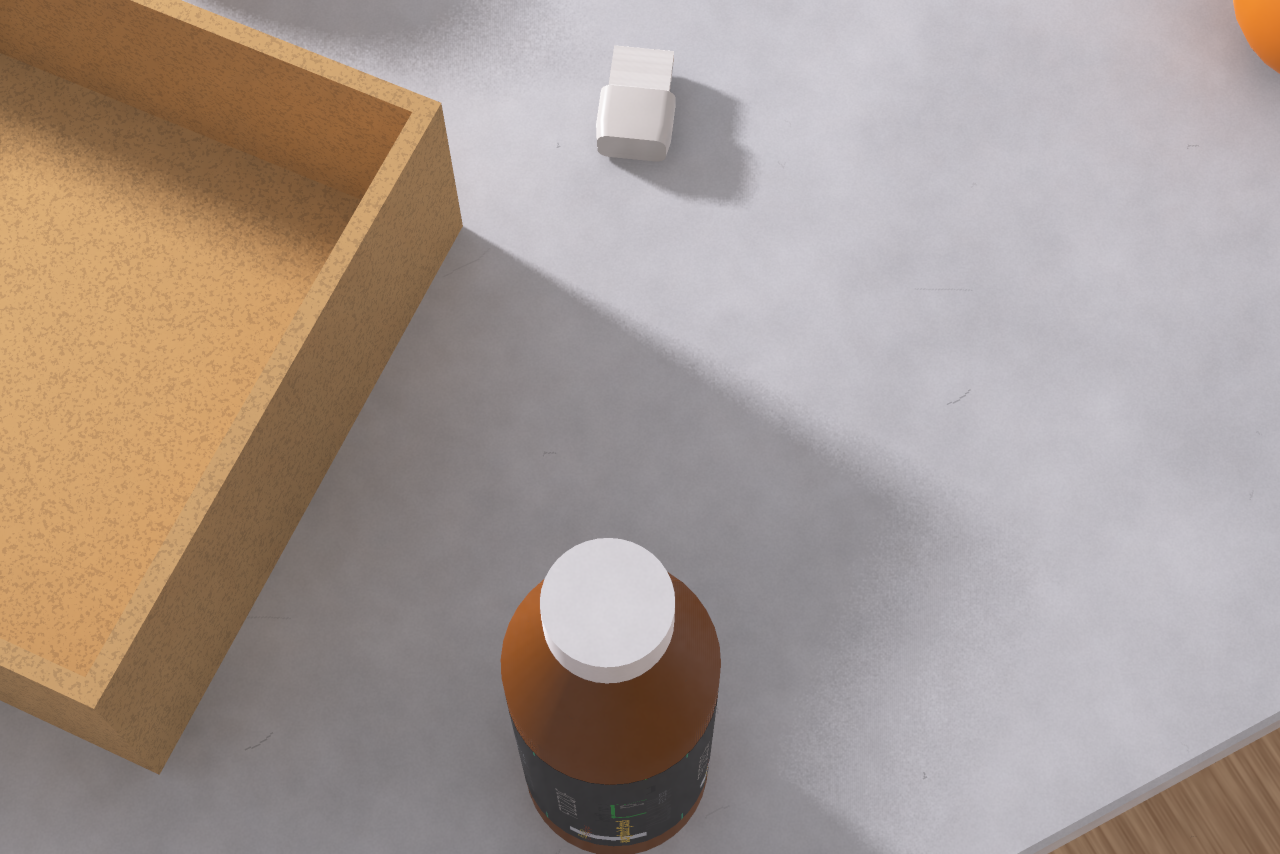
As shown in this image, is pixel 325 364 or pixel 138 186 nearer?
pixel 325 364

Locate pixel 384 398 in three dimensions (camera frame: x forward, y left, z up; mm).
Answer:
(627, 81, 9)

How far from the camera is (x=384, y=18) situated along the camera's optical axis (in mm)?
683

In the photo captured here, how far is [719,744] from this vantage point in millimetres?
584

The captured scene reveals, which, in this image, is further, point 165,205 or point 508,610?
point 165,205

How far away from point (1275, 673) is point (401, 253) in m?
0.29

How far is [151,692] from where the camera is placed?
54.7 cm

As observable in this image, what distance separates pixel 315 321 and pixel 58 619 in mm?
128

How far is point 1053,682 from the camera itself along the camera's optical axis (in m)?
0.59

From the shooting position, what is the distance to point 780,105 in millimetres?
669

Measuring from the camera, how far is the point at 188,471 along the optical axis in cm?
61.4

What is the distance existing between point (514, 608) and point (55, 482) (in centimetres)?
14.8

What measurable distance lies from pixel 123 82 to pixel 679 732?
315 mm

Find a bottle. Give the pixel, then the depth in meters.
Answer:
(612, 697), 0.454 meters

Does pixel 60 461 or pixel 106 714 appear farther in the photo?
pixel 60 461

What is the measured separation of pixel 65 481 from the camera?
0.61 meters

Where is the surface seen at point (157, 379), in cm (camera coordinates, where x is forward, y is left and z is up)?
(62.7, 15.3, 1.5)

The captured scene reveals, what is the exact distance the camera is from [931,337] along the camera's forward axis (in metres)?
0.64
